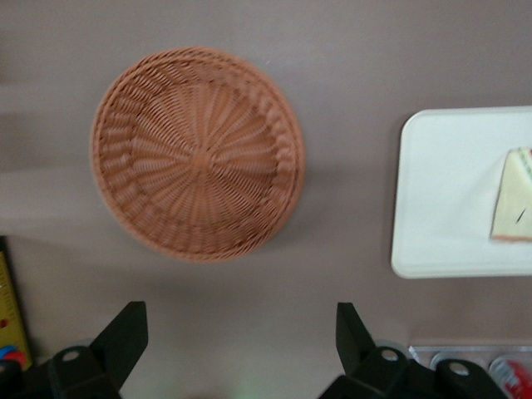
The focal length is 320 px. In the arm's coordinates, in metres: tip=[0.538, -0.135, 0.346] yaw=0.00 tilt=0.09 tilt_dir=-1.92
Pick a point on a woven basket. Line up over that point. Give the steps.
Woven basket: pixel (198, 153)
Spot straight below the gripper: (265, 182)
Error right in the picture ~ -0.100 m
Error up in the picture ~ 0.045 m
Picture right, in the arm's axes = (cos(yaw), sin(yaw)) = (cos(0.00), sin(0.00)) = (1.000, 0.000)
Picture up, in the arm's axes = (-sin(yaw), cos(yaw)) = (0.000, 1.000)
Move = error right * picture right + error up * picture up = -0.100 * (1.000, 0.000) + 0.045 * (0.000, 1.000) = (-0.100, 0.045) m
Target = tip + move = (0.538, -0.135) + (-0.100, 0.045) = (0.438, -0.090) m
Length of the move = sqrt((-0.100)**2 + 0.045**2) = 0.110 m
Lined up before moving (within 0.02 m)? 0.110 >= 0.02, so no
